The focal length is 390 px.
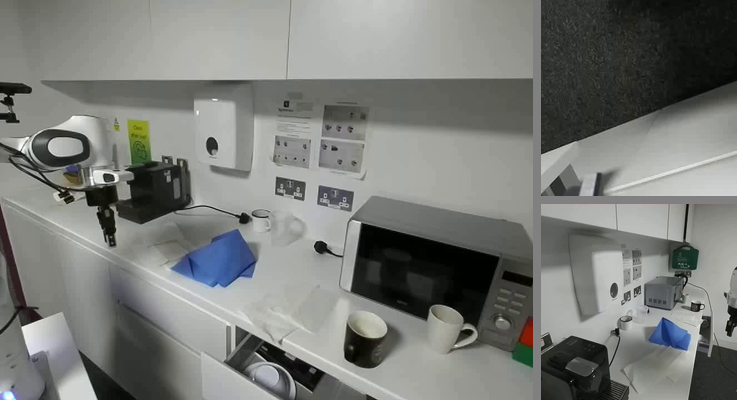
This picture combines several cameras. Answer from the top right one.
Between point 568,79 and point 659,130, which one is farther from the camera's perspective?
point 568,79

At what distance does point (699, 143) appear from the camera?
0.720 metres

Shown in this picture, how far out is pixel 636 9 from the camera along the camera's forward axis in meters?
1.259

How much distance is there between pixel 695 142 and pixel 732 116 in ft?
0.400

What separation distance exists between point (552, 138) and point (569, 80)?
0.240 metres

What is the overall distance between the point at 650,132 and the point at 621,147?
0.079 meters

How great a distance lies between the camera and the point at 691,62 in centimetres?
126.1

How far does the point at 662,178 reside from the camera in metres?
0.616

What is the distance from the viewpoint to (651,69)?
1.300 m

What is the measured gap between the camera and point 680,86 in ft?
4.236

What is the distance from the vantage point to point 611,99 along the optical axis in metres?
1.362

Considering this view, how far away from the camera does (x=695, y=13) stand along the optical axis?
1219mm

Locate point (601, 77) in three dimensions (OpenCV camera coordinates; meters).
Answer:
(-0.127, -0.068, 1.347)

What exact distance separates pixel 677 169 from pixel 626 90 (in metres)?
0.733

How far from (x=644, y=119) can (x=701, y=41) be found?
0.310m

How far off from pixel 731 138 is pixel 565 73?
2.736 ft

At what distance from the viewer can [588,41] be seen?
1323 mm

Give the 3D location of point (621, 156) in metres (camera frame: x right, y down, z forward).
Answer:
(-0.039, 0.128, 0.846)

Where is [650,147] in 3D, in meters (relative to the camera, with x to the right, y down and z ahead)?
(0.024, 0.105, 0.826)
